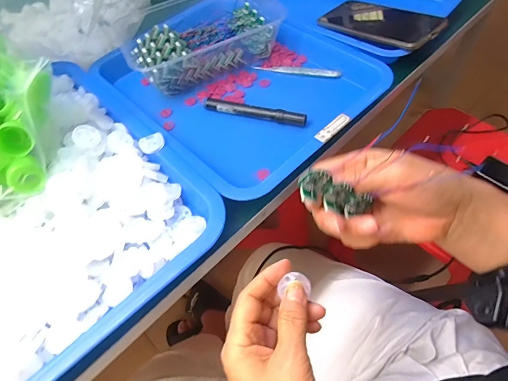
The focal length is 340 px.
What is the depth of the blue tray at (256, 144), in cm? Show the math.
Endpoints: (118, 53), (259, 198)
True size ≈ 26.5 cm
Apparent size = √((259 − 118)² + (198 − 53)²) = 202 px
Distance from the camera = focal length × true size ÷ apparent size = 340 × 26.5 ÷ 202 = 44.6 cm
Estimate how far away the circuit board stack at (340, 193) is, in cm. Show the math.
Endpoints: (298, 181), (372, 206)
True size ≈ 5.9 cm
Apparent size = √((372 − 298)² + (206 − 181)²) = 78 px
Distance from the camera = focal length × true size ÷ apparent size = 340 × 5.9 ÷ 78 = 25.7 cm
